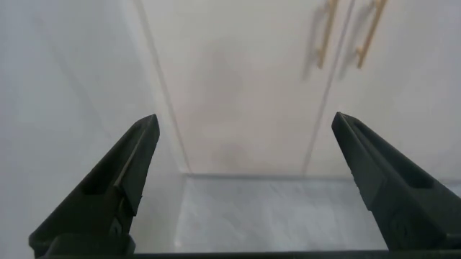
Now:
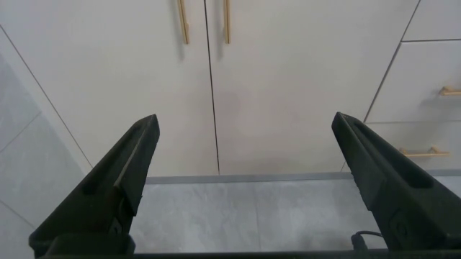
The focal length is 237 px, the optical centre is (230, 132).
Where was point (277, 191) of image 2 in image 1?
[349, 192]
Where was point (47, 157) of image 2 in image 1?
[162, 160]
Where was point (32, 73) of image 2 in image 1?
[169, 90]
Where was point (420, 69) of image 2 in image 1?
out of view
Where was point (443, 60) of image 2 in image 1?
out of view
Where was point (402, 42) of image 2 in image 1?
out of view
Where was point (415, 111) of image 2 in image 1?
out of view
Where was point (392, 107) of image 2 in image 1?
out of view
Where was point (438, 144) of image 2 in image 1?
out of view
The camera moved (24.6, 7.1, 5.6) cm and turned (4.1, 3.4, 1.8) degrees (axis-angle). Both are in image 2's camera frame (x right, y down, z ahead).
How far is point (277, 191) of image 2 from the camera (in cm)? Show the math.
Match in image 1: (349, 192)
Lens distortion: small
Corrected for the turn = (349, 192) rotated by (-4.1, -3.4, -1.8) degrees = (336, 205)
Shift in x = 336 - 277 = 59 px
Pixels from centre = 336 - 230 = 106 px
Depth = (focal length × move right - pixels from centre × move ahead) / shift = (237 × 24.6 - 106 × 5.6) / 59 = (5830.2 - 593.6) / 59 = 5236.6 / 59 = 88.8 cm
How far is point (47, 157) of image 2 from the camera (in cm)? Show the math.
Match in image 1: (162, 160)
Lens distortion: small
Corrected for the turn = (162, 160) rotated by (-4.1, -3.4, -1.8) degrees = (147, 181)
Shift in x = 147 - 47 = 100 px
Pixels from centre = 147 - 230 = -83 px
Depth = (focal length × move right - pixels from centre × move ahead) / shift = (237 × 24.6 - (-83) × 5.6) / 100 = (5830.2 - (-464.8)) / 100 = 6295 / 100 = 63.0 cm
